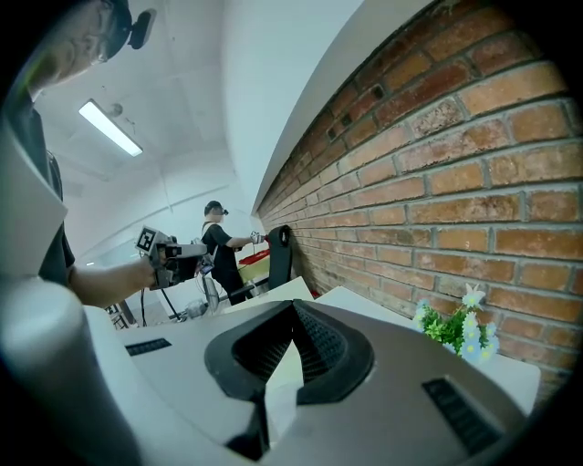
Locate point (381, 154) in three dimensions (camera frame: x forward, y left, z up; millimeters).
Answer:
(277, -221, 192)

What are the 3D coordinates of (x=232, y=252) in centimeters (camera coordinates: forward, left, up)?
(158.2, 71.0, -23.0)

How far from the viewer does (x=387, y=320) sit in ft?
1.187

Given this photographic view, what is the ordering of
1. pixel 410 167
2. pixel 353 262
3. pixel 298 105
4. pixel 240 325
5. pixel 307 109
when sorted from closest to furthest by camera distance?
pixel 240 325 < pixel 410 167 < pixel 298 105 < pixel 307 109 < pixel 353 262

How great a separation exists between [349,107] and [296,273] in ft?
4.432

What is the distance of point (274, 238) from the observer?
46.05 inches

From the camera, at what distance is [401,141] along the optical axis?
0.218 metres

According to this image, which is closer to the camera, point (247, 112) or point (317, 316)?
point (317, 316)

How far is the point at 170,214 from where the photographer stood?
2.191m

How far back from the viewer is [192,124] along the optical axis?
5.587 feet

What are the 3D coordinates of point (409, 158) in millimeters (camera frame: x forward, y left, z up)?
(221, -252, 160)

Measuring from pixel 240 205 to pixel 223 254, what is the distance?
134.8cm

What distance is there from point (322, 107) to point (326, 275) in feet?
2.622

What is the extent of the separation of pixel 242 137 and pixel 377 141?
3.547 feet

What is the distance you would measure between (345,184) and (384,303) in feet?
1.465

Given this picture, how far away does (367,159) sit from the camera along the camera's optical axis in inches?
12.60

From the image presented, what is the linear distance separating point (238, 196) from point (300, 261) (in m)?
2.031

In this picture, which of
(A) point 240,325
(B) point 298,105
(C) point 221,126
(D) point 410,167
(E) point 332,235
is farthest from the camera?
(C) point 221,126

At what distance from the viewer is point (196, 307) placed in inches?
80.47

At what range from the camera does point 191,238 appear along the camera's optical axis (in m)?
2.317

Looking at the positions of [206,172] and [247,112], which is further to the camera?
[206,172]

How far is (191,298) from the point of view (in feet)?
7.358

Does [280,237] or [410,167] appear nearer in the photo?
[410,167]
